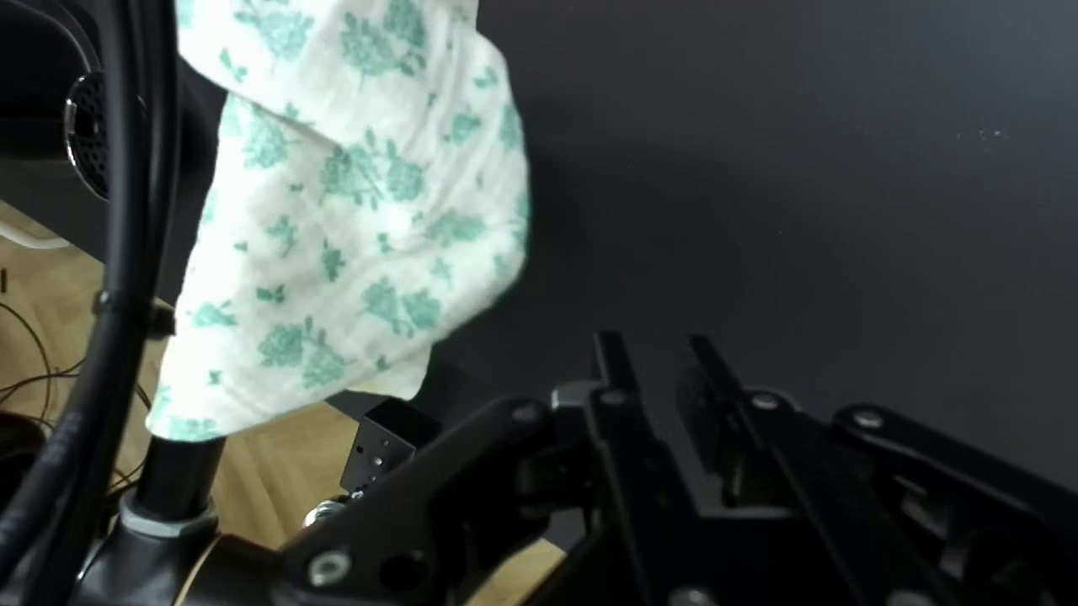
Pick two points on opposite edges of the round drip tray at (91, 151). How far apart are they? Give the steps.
Physical span ≈ 7.8 cm
Edges: (81, 75), (87, 187)
Apparent span = √((87 − 81)² + (187 − 75)²) = 112 px
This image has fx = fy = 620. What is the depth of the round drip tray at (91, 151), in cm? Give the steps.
Depth = focal length × physical span / apparent span = 620 × 7.8 / 112 = 43.2 cm
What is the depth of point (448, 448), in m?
0.109
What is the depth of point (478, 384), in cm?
41.6
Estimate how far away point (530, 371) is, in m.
0.401
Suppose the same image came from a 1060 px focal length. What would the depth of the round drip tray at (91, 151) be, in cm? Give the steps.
Depth = focal length × physical span / apparent span = 1060 × 7.8 / 112 = 73.8 cm
